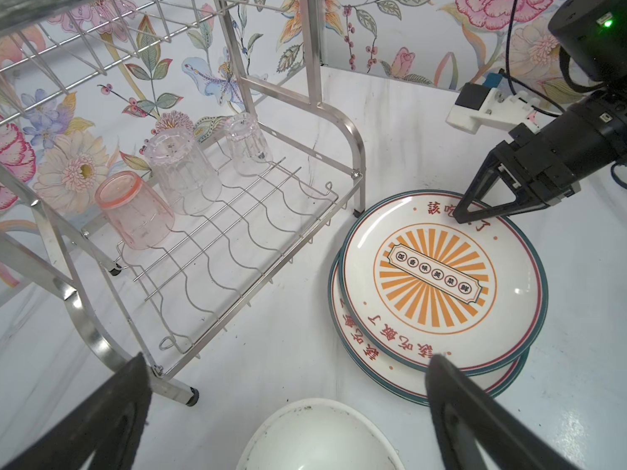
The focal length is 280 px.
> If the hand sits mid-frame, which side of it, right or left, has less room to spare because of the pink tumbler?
left
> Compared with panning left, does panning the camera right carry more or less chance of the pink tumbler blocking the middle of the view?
less
